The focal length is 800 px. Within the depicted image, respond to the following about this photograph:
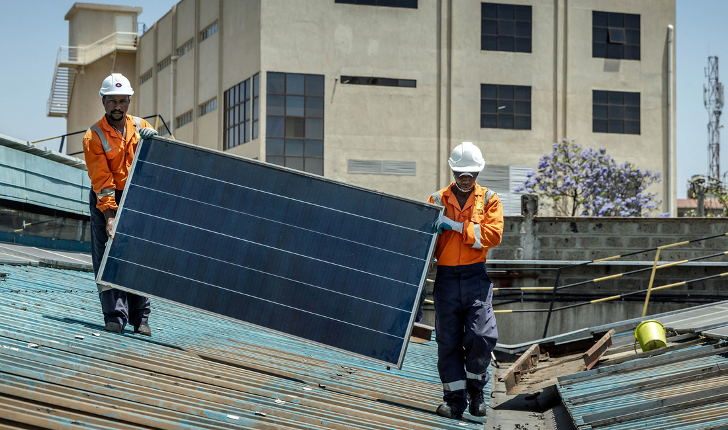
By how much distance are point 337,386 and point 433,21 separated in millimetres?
32033

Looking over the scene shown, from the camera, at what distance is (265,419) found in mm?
4289

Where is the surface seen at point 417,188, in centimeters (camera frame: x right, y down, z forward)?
(243, -121, 3600)

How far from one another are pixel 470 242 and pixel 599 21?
35415 mm

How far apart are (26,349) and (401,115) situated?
105 ft

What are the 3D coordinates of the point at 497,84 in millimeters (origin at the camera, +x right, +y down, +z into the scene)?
(6131, -6010, 36781)

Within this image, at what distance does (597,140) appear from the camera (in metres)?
37.3

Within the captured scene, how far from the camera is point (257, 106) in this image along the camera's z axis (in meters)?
34.9

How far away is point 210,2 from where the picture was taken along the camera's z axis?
40.6 meters

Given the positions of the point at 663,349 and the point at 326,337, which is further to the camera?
the point at 663,349

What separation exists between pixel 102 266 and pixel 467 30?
32677 millimetres

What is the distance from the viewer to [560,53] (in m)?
37.4

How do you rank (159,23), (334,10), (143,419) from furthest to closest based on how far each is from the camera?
(159,23) → (334,10) → (143,419)

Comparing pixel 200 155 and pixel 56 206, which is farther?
pixel 56 206

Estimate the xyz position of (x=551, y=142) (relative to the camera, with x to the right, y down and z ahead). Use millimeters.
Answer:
(8707, -3363, 37125)

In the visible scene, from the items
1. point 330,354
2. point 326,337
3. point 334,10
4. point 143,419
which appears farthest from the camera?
point 334,10

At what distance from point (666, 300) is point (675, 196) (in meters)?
21.8

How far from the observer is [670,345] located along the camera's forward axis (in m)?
8.92

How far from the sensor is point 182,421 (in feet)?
12.7

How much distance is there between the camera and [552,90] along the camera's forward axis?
122 ft

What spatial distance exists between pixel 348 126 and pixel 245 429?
31881 mm

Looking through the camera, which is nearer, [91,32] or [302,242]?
[302,242]

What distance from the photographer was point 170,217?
5969 millimetres
